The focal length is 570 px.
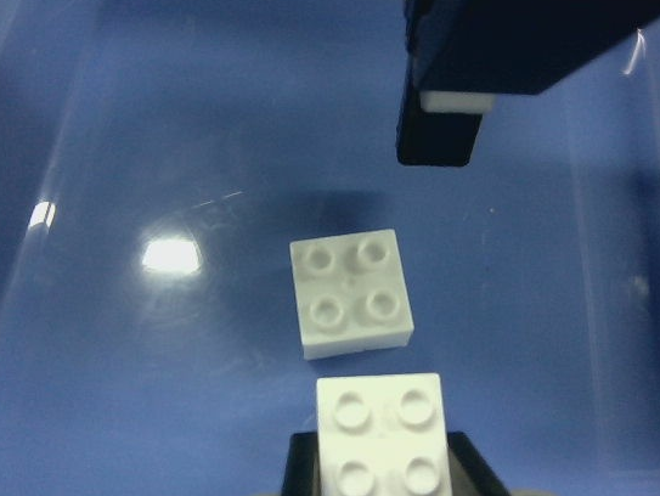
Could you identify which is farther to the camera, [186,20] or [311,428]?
[186,20]

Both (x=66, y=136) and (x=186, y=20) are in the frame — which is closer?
(x=66, y=136)

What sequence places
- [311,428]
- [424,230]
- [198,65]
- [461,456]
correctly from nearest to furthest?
[461,456] < [311,428] < [424,230] < [198,65]

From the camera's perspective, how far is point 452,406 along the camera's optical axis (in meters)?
0.169

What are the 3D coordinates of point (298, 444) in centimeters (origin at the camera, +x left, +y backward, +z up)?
(0.8, -14.8, -5.2)

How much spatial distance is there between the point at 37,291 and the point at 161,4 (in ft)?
0.406

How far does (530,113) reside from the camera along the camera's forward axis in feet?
0.689

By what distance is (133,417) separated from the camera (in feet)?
0.551

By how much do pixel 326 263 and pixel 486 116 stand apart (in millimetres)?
91

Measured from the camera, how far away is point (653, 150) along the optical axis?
204 mm

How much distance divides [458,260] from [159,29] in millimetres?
146

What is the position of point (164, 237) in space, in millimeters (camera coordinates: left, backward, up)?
(55, -190, 3)

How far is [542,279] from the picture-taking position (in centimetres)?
18.5

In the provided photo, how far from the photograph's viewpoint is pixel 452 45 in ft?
0.291

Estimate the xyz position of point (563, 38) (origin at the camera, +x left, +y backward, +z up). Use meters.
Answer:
(-0.034, -0.082, 0.030)

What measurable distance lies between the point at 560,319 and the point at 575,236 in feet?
0.100

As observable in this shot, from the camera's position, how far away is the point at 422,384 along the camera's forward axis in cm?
14.1

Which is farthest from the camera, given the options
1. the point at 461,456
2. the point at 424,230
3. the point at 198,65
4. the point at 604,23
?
the point at 198,65

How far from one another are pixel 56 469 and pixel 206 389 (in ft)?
0.155

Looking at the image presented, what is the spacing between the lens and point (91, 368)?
0.174 metres

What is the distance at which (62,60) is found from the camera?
8.29 inches

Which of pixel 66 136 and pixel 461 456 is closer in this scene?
pixel 461 456

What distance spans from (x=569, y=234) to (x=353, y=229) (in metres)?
0.074
